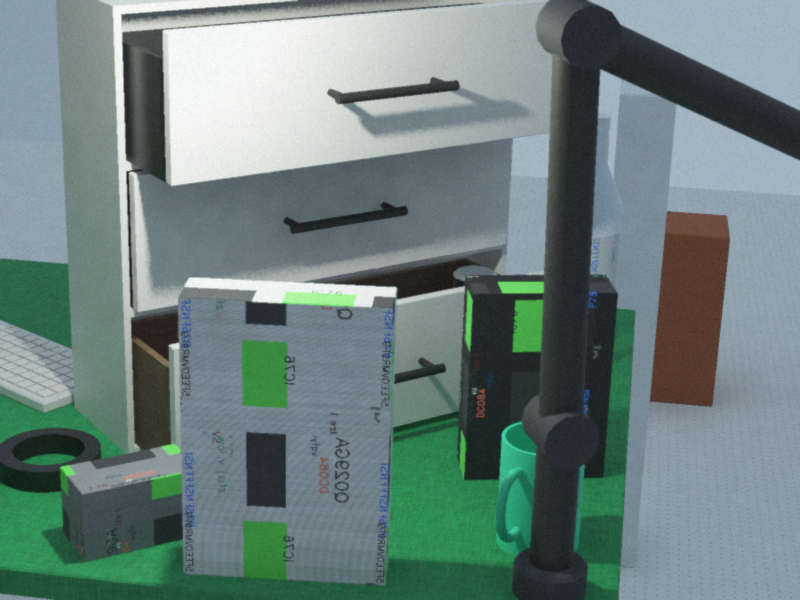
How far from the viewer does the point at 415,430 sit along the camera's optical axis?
180.1 cm

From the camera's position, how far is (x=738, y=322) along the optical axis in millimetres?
4831

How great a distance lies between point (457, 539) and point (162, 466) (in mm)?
301

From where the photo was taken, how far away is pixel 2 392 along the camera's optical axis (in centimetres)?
185.8

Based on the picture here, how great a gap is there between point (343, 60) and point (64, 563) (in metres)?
0.57

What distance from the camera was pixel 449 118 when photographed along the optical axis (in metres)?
1.69

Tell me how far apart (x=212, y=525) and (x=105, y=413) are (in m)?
0.34

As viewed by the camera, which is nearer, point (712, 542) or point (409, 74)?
point (409, 74)

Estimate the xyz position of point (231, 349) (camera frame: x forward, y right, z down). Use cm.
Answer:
(140.0, -15.1, 4.4)

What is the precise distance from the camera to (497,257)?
76.17 inches

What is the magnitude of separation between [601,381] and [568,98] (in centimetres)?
45.7

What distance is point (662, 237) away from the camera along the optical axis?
3126mm

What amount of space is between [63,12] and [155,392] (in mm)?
414

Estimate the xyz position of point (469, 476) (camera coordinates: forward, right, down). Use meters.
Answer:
(1.683, 0.075, 0.190)

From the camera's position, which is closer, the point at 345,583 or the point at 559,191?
the point at 559,191

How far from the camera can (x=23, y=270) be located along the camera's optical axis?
2.28 metres

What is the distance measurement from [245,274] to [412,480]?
0.29 m

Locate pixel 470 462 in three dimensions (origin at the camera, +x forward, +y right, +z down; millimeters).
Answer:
(1678, 75, 174)

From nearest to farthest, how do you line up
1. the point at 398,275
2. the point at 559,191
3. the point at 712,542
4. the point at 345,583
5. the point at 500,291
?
1. the point at 559,191
2. the point at 345,583
3. the point at 500,291
4. the point at 398,275
5. the point at 712,542

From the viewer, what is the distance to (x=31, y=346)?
1963mm

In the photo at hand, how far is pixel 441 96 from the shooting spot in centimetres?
167.7

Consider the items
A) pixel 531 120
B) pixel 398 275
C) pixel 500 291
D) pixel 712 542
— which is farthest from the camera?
pixel 712 542
